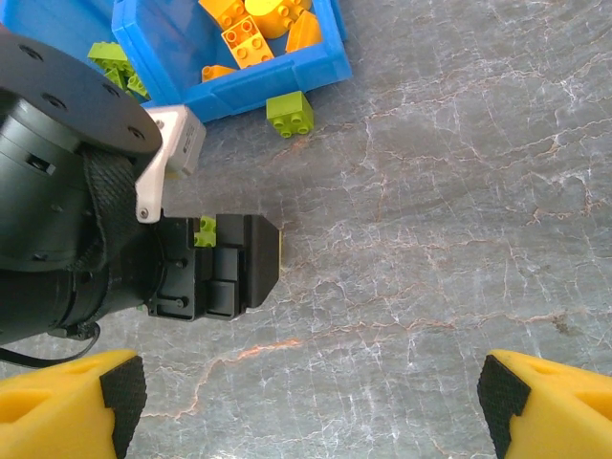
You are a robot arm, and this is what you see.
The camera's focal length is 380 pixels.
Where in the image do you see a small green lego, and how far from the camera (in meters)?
(291,113), 0.307 m
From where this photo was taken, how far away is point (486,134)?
0.281 m.
